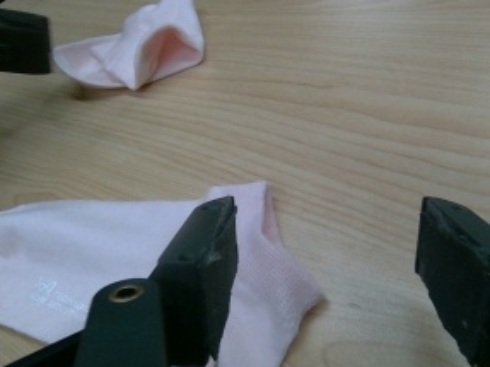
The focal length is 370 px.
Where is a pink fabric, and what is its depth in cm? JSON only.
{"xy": [128, 58], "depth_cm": 25.8}
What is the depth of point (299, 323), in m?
0.13
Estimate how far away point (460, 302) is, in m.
0.08
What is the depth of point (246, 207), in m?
0.16
